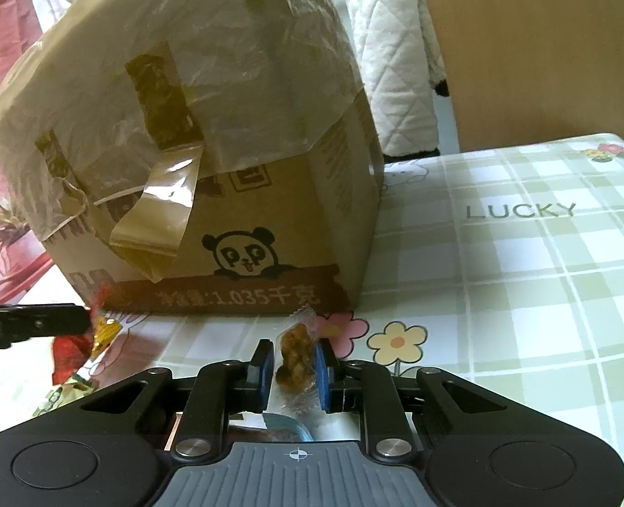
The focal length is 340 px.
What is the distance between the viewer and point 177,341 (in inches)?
8.96

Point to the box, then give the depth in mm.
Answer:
[228, 187], 167 mm

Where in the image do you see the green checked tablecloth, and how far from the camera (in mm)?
(520, 269), 180 mm

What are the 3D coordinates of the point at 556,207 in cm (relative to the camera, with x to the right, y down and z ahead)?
(18.7, -3.7, 21.3)

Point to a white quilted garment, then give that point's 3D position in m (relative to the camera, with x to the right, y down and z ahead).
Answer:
(392, 54), at (0.168, -0.407, 0.607)

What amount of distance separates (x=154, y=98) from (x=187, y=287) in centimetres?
13.0

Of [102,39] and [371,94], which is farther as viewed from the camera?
[371,94]

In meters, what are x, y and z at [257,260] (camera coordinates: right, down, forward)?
(-0.031, 0.004, 0.192)

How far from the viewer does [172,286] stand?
0.23 metres

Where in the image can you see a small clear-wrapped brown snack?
[294, 351]

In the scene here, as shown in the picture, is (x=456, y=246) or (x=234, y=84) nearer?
(x=234, y=84)

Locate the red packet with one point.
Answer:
(66,355)

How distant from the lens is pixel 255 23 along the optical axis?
0.12 m

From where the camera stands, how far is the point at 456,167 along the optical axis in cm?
31.8

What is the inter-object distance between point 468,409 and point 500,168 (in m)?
0.29

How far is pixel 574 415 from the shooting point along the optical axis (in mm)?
100

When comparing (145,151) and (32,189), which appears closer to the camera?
(145,151)

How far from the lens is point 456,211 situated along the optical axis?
9.93 inches

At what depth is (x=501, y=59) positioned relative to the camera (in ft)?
1.28

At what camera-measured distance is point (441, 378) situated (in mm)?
83

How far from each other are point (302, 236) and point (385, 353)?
0.241 ft

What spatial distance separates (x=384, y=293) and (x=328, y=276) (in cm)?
4.1
